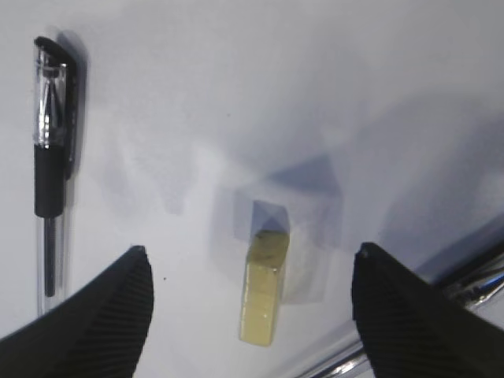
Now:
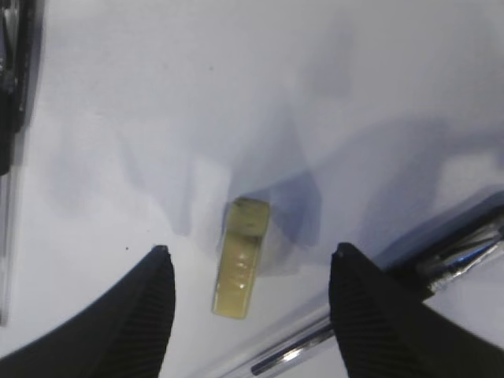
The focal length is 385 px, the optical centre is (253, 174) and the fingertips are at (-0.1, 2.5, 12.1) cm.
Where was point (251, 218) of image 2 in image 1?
[271, 250]
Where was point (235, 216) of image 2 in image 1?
[257, 249]
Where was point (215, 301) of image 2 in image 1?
[241, 329]
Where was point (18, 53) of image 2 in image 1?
[66, 112]
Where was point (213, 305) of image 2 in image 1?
[240, 333]
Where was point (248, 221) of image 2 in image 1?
[268, 253]
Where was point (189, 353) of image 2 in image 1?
out of view
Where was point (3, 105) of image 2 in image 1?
[57, 157]
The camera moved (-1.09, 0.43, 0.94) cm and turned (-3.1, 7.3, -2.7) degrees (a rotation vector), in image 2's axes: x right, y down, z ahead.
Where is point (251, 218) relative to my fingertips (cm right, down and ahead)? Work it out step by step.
Match in image 1: (271, 250)
Lens distortion: small
With the camera's turn undone = (271, 250) rotated by (3.1, -7.3, 2.7) degrees = (219, 228)
Parallax in x = 219 - 251 = -32 px
Pixels from centre = 219 - 253 = -34 px
Depth = (focal length · move right - pixels from centre · move ahead) / parallax = (385 · (-1.09) - (-34) · 0.94) / (-32) = (-419.65 - (-31.96)) / (-32) = -387.69 / (-32) = 12.1 cm
Right of the camera = (x - centre x) · depth / focal length = (251 - 253) · 12.1 / 385 = -0.1 cm
Down from the camera = (y - centre y) · depth / focal length = (218 - 174) · 12.1 / 385 = 1.4 cm
Offset = (right, down, depth) - fingertips = (-0.1, 1.4, 12.1) - (-0.1, 2.5, 12.1) = (0.0, -1.1, 0.0) cm
Would closing now pinch that exact spot? maybe
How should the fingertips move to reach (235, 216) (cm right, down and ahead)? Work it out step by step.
Match in image 1: (257, 249)
Lens distortion: small
With the camera's turn undone = (257, 249) rotated by (3.1, -7.3, 2.7) degrees = (205, 227)
Parallax in x = 205 - 235 = -30 px
Pixels from centre = 205 - 253 = -48 px
Depth = (focal length · move right - pixels from centre · move ahead) / parallax = (385 · (-1.09) - (-48) · 0.94) / (-30) = (-419.65 - (-45.12)) / (-30) = -374.53 / (-30) = 12.5 cm
Right of the camera = (x - centre x) · depth / focal length = (235 - 253) · 12.5 / 385 = -0.6 cm
Down from the camera = (y - centre y) · depth / focal length = (216 - 174) · 12.5 / 385 = 1.4 cm
Offset = (right, down, depth) - fingertips = (-0.6, 1.4, 12.5) - (-0.1, 2.5, 12.1) = (-0.5, -1.1, 0.4) cm
Would closing now pinch that exact spot? maybe
